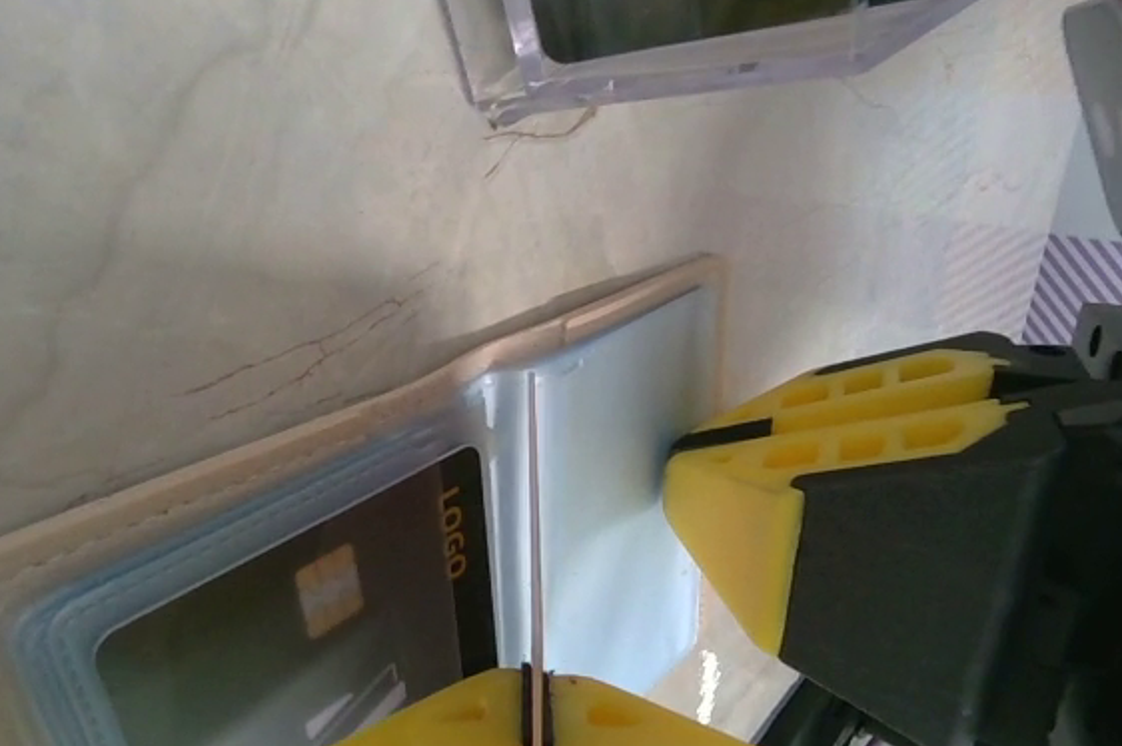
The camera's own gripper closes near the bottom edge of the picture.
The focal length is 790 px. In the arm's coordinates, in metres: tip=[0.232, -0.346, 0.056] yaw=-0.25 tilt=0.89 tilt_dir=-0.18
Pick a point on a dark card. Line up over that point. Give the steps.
Dark card: pixel (288, 631)
Where the gripper would land: (383, 626)
Offset right in the image ≈ -0.013 m
Offset up in the image ≈ 0.007 m
Image right, in the arm's axes = (cos(yaw), sin(yaw)) = (cos(-0.25), sin(-0.25)) = (0.969, -0.247)
Image up, in the arm's axes = (-sin(yaw), cos(yaw)) = (0.247, 0.969)
Move = offset right × image right + offset up × image up = -0.013 × (0.969, -0.247) + 0.007 × (0.247, 0.969) = (-0.011, 0.010) m
Goal = tip + move = (0.232, -0.346) + (-0.011, 0.010) = (0.221, -0.336) m
Length of the move = √((-0.011)² + 0.010²) = 0.015 m
Lined up to begin with (within 0.02 m)? 0.015 < 0.02, so yes
